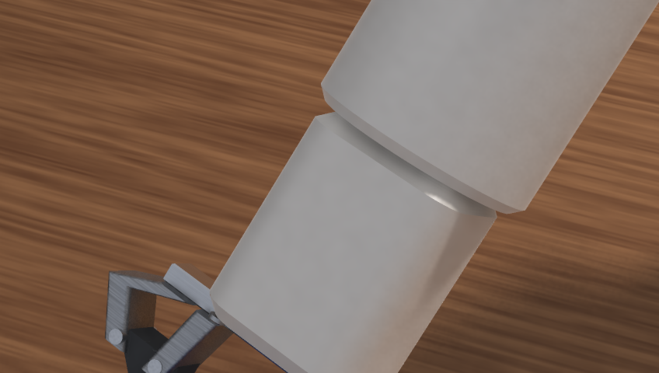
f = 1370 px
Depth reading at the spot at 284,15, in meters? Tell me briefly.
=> About 0.696 meters.
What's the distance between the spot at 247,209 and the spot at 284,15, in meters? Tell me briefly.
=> About 0.135 meters apart.
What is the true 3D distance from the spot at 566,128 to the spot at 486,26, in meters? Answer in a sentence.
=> It comes to 0.038 meters.
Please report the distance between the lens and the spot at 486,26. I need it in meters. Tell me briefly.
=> Looks like 0.334 meters.
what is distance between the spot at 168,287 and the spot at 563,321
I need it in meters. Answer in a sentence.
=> The distance is about 0.223 meters.
